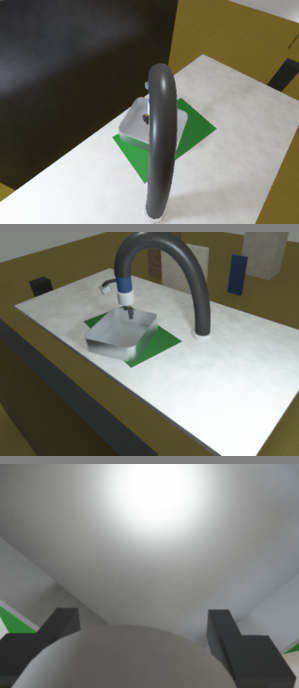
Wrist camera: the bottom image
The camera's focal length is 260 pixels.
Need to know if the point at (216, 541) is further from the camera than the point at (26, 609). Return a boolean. True
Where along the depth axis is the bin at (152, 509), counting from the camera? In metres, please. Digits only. 0.244
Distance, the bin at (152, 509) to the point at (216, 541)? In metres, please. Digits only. 0.070
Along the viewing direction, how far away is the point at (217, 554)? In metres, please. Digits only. 0.258
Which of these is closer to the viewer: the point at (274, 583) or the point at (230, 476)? point at (230, 476)
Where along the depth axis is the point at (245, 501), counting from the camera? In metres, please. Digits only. 0.239
